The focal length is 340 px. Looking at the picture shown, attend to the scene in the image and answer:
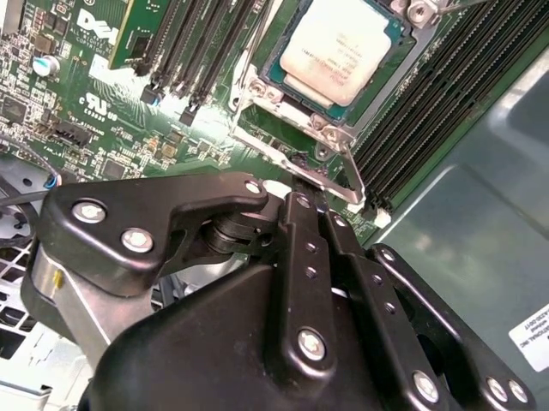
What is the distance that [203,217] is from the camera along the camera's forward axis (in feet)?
0.32

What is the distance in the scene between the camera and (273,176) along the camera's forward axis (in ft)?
0.67

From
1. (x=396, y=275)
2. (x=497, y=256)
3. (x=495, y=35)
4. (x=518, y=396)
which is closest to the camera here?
(x=518, y=396)

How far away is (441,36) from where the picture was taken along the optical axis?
165 mm

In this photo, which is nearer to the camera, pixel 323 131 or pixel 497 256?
pixel 497 256

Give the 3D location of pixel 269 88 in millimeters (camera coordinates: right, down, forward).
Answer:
(-2, -59, 173)

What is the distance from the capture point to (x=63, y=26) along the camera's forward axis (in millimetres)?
161

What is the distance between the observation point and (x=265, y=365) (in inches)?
2.45

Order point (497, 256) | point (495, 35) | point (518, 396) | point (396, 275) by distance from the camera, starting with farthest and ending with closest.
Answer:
point (495, 35) > point (497, 256) > point (396, 275) > point (518, 396)

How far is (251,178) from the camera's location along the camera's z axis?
12.4 cm

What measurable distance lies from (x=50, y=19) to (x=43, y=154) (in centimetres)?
7.5

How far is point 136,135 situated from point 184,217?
0.397ft

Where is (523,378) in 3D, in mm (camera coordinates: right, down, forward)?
(86, 60, 116)

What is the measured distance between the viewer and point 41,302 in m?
0.08

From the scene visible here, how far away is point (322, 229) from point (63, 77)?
155 millimetres

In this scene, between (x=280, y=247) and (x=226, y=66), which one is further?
(x=226, y=66)

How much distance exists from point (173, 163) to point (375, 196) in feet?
0.40

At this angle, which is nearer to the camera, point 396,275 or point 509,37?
point 396,275

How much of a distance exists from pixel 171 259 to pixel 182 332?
38 millimetres

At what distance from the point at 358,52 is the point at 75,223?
0.480ft

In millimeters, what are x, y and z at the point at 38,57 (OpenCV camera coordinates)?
(-118, -73, 169)

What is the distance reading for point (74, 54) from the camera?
16.9 centimetres

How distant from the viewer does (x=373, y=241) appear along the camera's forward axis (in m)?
0.23
